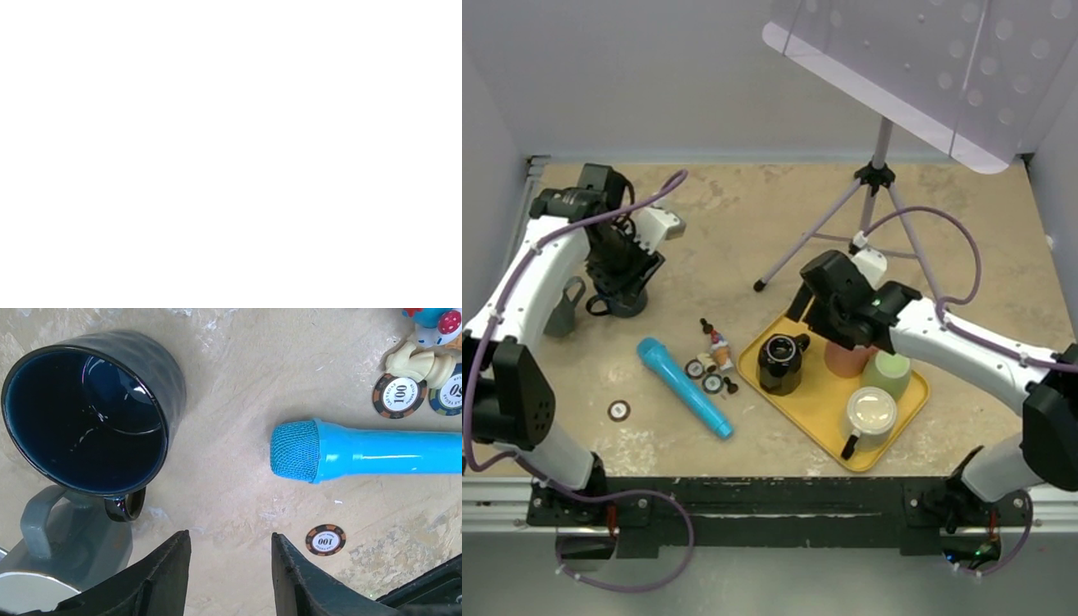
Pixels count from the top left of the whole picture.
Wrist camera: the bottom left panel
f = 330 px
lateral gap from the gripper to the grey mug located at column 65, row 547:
Left by 0.118 metres
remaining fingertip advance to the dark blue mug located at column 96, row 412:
0.129 metres
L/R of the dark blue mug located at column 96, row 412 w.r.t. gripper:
Left
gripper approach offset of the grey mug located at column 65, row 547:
0.038 metres
